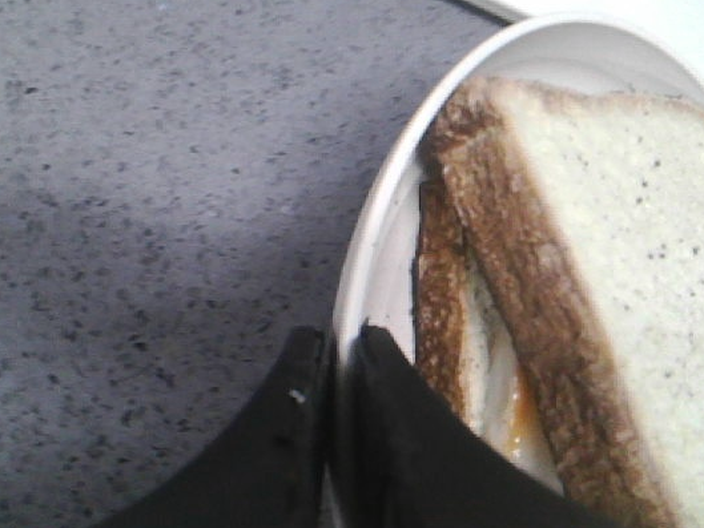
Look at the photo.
greater camera distance (pixel column 7, row 386, pixel column 305, row 149): Pixel column 305, row 149
pixel column 634, row 479 distance to camera: 4.8 in
pixel column 87, row 277 depth from viewpoint: 6.6 in
viewer distance to pixel column 119, row 79: 7.1 in
pixel column 390, row 232 depth from viewpoint: 5.8 in
